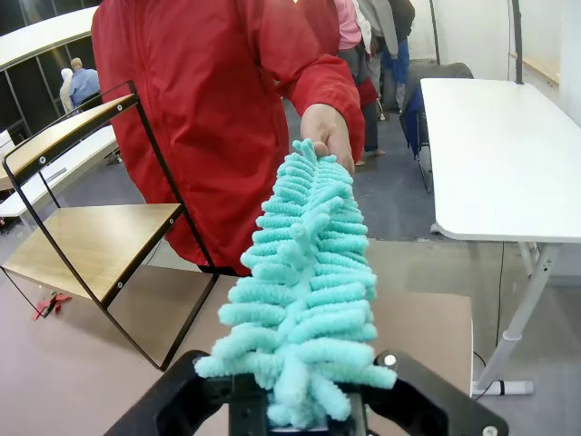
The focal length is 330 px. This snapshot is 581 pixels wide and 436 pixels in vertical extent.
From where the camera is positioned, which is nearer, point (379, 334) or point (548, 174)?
point (379, 334)

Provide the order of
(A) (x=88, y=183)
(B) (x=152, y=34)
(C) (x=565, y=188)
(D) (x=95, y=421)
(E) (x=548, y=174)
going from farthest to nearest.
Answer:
(A) (x=88, y=183)
(E) (x=548, y=174)
(C) (x=565, y=188)
(B) (x=152, y=34)
(D) (x=95, y=421)

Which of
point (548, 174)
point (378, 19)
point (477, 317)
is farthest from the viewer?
point (378, 19)

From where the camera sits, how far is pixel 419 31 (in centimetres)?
431.1

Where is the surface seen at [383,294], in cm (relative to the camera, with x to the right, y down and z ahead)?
(13.6, 9.9, 46.3)

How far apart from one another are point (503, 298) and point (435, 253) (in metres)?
0.455

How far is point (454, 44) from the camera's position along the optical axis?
2852 millimetres

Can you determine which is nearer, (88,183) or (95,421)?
(95,421)

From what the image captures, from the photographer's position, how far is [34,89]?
445.1 centimetres

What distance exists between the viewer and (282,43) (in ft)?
1.555

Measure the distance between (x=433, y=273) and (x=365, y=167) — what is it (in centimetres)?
120.9

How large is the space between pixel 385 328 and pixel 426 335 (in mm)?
57

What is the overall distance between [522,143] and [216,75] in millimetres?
801

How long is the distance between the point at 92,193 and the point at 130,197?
788 millimetres

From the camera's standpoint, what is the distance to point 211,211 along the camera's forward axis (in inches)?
25.45

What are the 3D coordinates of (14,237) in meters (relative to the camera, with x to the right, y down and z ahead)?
(-3.782, 0.137, 3.306)

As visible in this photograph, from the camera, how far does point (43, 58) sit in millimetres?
4306

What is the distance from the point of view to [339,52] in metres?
2.030

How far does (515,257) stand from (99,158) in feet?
7.955

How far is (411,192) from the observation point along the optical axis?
211.4 cm

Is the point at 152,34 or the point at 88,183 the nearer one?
the point at 152,34

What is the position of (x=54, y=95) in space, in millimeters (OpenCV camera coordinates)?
(-4598, -2562, 4805)

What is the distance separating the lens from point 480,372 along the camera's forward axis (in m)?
1.055
